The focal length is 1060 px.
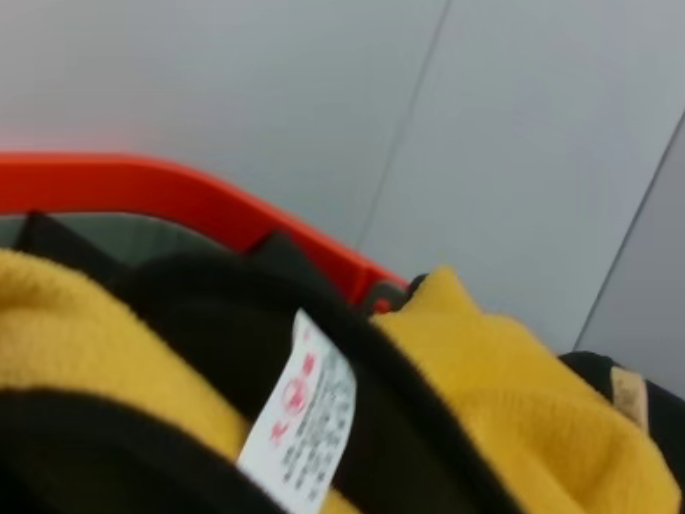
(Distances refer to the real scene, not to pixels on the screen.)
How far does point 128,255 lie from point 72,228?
0.032 meters

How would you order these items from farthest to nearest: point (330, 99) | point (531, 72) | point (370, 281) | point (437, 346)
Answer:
point (531, 72) > point (330, 99) > point (370, 281) > point (437, 346)

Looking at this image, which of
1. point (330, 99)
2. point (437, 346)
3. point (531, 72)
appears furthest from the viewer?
point (531, 72)

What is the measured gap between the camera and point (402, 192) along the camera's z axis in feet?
2.040

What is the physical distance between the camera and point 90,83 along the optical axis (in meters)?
0.413

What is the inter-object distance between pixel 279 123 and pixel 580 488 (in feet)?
0.829

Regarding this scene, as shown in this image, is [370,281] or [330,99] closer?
[370,281]

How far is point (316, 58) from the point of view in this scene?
0.509 metres

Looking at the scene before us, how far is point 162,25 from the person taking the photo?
16.78 inches

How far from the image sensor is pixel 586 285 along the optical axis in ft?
2.955

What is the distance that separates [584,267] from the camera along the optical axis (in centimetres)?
87.9

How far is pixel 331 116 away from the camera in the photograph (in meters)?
0.539

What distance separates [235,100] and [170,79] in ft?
0.142

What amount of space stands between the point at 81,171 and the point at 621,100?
47.8 centimetres

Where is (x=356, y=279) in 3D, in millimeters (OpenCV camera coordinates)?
(6, 9, 433)

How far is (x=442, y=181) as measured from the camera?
651mm

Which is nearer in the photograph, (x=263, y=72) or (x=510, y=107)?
(x=263, y=72)

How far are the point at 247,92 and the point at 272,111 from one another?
23mm

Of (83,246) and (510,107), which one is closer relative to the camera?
(83,246)

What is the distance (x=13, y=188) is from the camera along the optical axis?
398 millimetres

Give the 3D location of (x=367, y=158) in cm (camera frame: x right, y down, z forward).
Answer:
(1.3, -5.3, 58.0)

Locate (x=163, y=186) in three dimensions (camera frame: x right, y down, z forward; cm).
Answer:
(-7.6, -3.0, 44.9)

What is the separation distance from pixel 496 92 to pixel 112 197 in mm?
292
